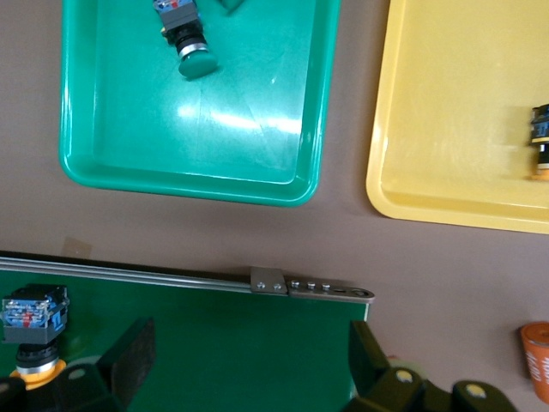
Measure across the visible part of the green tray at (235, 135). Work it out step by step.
True size ≈ 25.3 cm
Edges: (61, 96), (327, 103)
Size in pixels = √((327 − 61)² + (103 − 96)²) = 266 px
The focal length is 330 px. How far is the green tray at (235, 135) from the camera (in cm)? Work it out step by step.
Distance from the camera = focal length × true size / size in pixels = 330 × 25.3 / 266 = 31.4 cm
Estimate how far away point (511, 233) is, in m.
0.371
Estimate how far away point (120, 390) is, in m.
0.115
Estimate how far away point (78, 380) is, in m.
0.101
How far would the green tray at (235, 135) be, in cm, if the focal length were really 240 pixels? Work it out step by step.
Distance from the camera = focal length × true size / size in pixels = 240 × 25.3 / 266 = 22.8 cm
